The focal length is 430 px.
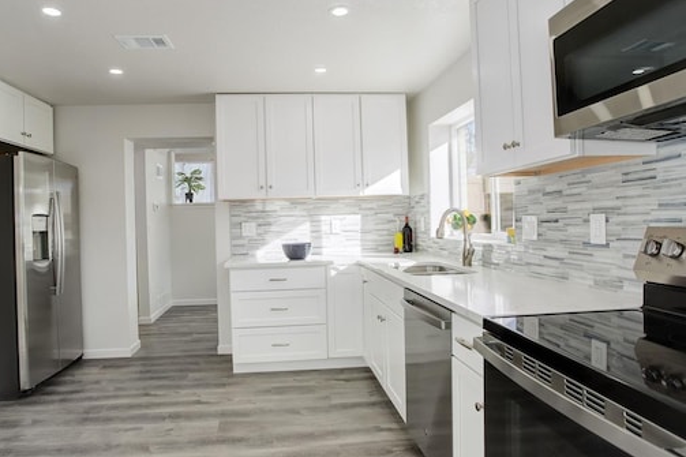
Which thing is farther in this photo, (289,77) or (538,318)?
(289,77)

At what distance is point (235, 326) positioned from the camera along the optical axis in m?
3.49

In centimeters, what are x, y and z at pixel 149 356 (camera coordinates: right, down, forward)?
(-182, 120, 399)

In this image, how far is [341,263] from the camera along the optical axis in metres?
3.66

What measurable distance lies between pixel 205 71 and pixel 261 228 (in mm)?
1492

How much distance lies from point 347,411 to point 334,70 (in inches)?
94.5

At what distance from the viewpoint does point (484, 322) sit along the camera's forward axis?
1.38 metres

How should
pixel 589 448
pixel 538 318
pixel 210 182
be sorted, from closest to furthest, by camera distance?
pixel 589 448 < pixel 538 318 < pixel 210 182

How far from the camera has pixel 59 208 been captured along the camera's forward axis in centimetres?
345

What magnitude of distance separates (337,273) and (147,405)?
170 cm

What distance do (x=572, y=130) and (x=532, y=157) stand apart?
0.33m

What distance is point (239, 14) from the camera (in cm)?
229

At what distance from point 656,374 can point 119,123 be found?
430 cm

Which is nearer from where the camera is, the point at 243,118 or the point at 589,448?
the point at 589,448

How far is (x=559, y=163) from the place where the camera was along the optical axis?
1.74 meters

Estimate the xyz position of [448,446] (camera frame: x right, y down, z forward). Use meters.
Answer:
(0.41, 0.87, 1.77)

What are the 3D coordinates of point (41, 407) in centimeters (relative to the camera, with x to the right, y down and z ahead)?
(-210, 124, 291)

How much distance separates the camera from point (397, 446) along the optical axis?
2.38 metres

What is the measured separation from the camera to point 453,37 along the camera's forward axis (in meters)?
2.73

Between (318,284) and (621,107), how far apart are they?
2712 mm

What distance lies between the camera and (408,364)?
2251 mm

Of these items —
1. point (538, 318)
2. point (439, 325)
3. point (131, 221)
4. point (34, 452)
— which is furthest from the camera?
point (131, 221)
